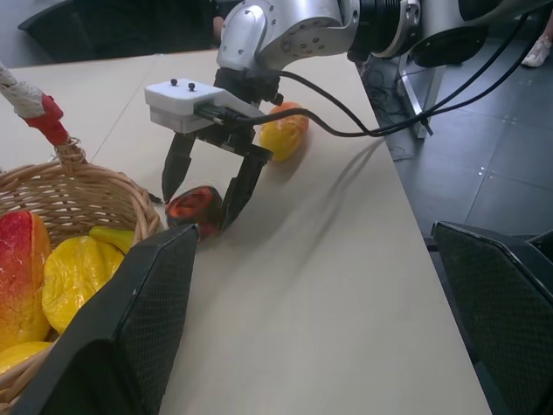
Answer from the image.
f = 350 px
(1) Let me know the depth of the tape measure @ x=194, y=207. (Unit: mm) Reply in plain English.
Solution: The tape measure @ x=194, y=207 has a depth from the camera of 320 millimeters.
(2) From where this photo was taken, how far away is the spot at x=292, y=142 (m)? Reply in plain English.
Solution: From the viewpoint of this photo, the spot at x=292, y=142 is 0.403 meters away.
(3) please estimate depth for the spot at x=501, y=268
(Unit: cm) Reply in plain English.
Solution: The z-distance from the camera to the spot at x=501, y=268 is 7.1 centimeters.
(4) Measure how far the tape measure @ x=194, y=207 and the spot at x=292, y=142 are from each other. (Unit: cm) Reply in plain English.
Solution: Between the tape measure @ x=194, y=207 and the spot at x=292, y=142, the distance is 14.7 centimeters.
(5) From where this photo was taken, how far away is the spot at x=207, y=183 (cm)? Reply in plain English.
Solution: From the lens, the spot at x=207, y=183 is about 39.0 centimeters away.
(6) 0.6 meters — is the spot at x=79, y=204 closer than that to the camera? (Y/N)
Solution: Y
